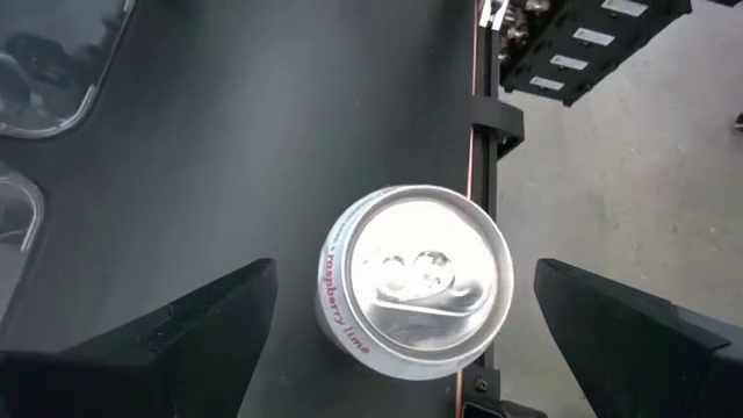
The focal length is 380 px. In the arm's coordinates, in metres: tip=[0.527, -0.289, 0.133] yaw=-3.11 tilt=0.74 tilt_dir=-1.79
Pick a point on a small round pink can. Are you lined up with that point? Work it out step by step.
Small round pink can: at (417, 282)
Spot straight below the gripper: (405, 281)
Error right in the picture ≈ 0.003 m
Error up in the picture ≈ 0.000 m
Picture right, in the arm's axes = (cos(yaw), sin(yaw)) = (cos(-3.11), sin(-3.11)) = (-1.000, -0.032)
Picture up, in the arm's axes = (-sin(yaw), cos(yaw)) = (0.032, -1.000)
Move = error right × picture right + error up × picture up = 0.003 × (-1.000, -0.032) + 0.000 × (0.032, -1.000) = (-0.003, 0.000) m
New position = tip + move = (0.527, -0.289) + (-0.003, 0.000) = (0.524, -0.289) m
Distance to move = √((-0.003)² + 0.000²) = 0.003 m
Lined up (within 0.02 m)? 0.003 < 0.02, so yes
